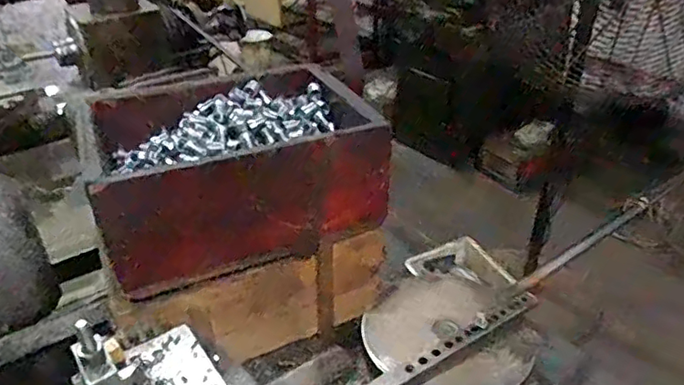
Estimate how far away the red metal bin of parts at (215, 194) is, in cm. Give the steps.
Opposite edges: (90, 205), (389, 123)
Real size ≈ 41.1 cm
Size in pixels = √((389 − 90)² + (205 − 123)²) = 310 px
Focal length ≈ 560 px
Depth = focal length × real size / size in pixels = 560 × 41.1 / 310 = 74.2 cm
